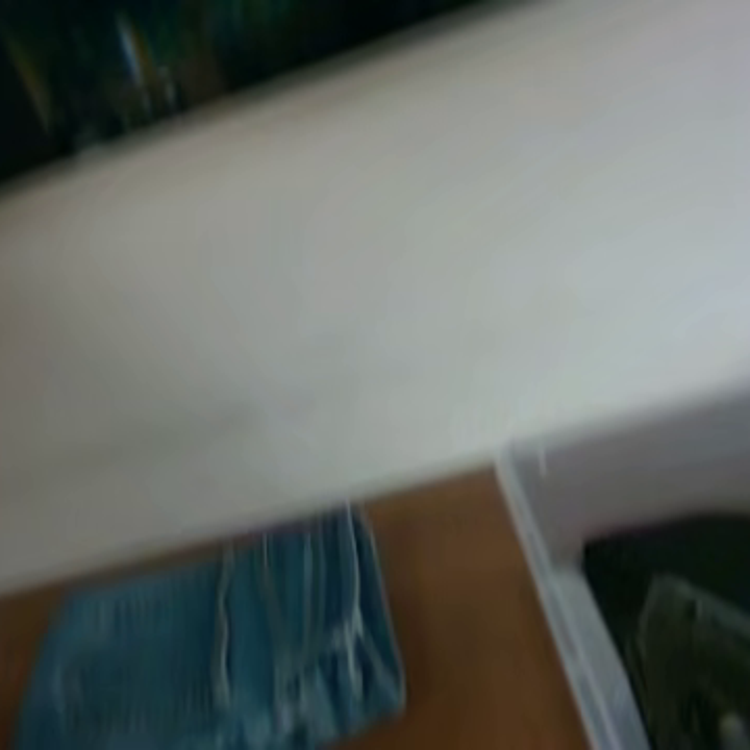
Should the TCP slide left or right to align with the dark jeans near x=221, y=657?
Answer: left
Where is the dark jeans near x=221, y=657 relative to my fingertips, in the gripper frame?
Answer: 7.0 centimetres to the left, 32.7 centimetres down and 28.0 centimetres forward
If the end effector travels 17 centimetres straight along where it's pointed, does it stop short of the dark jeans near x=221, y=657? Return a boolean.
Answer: true
